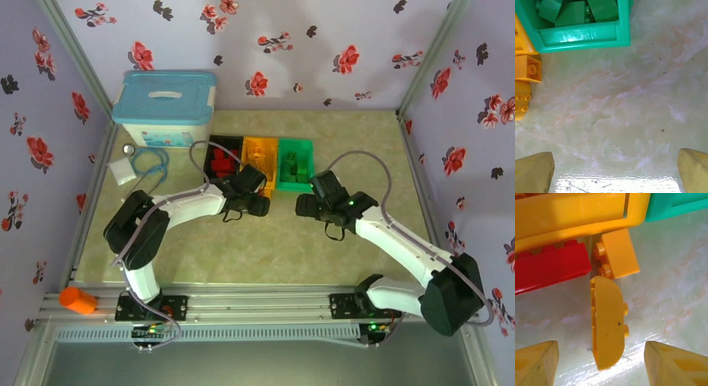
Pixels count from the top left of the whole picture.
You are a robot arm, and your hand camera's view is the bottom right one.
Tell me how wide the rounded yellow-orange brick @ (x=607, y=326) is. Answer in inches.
0.9 in
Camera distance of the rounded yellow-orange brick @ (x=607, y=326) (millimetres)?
106 mm
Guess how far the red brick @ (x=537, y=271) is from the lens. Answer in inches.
3.9 in
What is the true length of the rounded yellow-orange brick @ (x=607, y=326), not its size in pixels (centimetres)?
5.9 cm
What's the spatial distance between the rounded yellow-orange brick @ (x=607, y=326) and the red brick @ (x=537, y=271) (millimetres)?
58 mm
